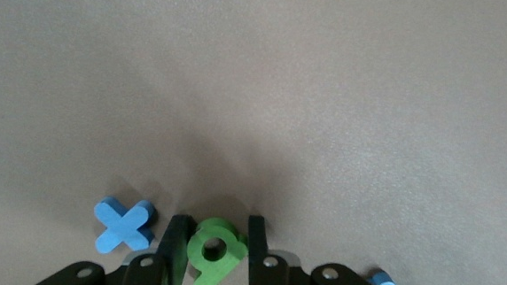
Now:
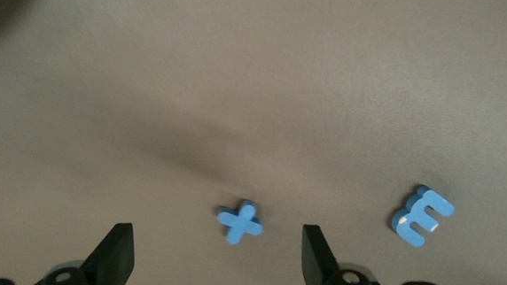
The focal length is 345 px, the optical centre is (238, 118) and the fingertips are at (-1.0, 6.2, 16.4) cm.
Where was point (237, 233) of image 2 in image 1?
[112, 239]
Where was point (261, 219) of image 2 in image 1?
[153, 234]
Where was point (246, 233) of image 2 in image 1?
[124, 244]
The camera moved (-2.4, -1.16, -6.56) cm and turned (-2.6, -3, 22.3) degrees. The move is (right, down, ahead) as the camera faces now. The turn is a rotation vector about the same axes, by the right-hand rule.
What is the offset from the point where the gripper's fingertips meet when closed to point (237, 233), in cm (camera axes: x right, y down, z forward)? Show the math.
In image 1: (112, 239)
Lens distortion: small
Without the rotation = (112, 239) rotated by (2.6, 3, -22.3) degrees = (184, 254)
Parallax in x = 184 - 237 = -53 px
Pixels from centre = 184 - 238 = -54 px
Depth = (focal length * move right - pixels from centre * move ahead) / parallax = (345 * (-2.4) - (-54) * (-6.56)) / (-53) = (-828 - 354.24) / (-53) = -1182.24 / (-53) = 22.3 cm
Right of the camera = (x - centre x) * depth / focal length = (237 - 238) * 22.3 / 345 = -0.1 cm
Down from the camera = (y - centre y) * depth / focal length = (233 - 118) * 22.3 / 345 = 7.4 cm
From the fingertips = (right, down, depth) - fingertips = (-0.1, 7.4, 22.3) - (-1.0, 6.2, 16.4) = (0.9, 1.2, 5.9) cm
Is that point where the fingertips would close? no
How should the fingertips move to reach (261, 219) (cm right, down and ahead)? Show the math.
In image 1: (153, 234)
Lens distortion: small
Without the rotation = (153, 234) rotated by (2.6, 3, -22.3) degrees = (219, 236)
Parallax in x = 219 - 261 = -42 px
Pixels from centre = 219 - 238 = -19 px
Depth = (focal length * move right - pixels from centre * move ahead) / parallax = (345 * (-2.4) - (-19) * (-6.56)) / (-42) = (-828 - 124.64) / (-42) = -952.64 / (-42) = 22.7 cm
Right of the camera = (x - centre x) * depth / focal length = (261 - 238) * 22.7 / 345 = 1.5 cm
Down from the camera = (y - centre y) * depth / focal length = (219 - 118) * 22.7 / 345 = 6.6 cm
From the fingertips = (right, down, depth) - fingertips = (1.5, 6.6, 22.7) - (-1.0, 6.2, 16.4) = (2.5, 0.4, 6.3) cm
Is that point where the fingertips would close? no
